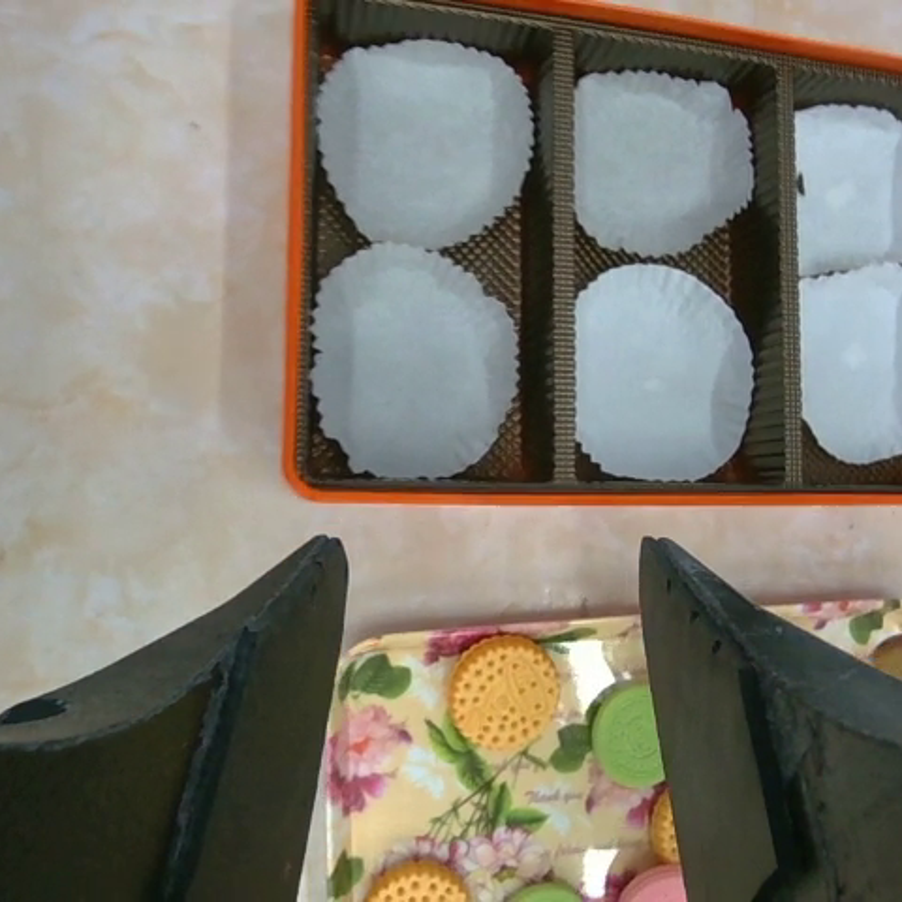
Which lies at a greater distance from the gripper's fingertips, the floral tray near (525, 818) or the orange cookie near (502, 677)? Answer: the floral tray
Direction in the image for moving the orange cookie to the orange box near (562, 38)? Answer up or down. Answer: up
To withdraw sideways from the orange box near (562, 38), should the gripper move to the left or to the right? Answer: left
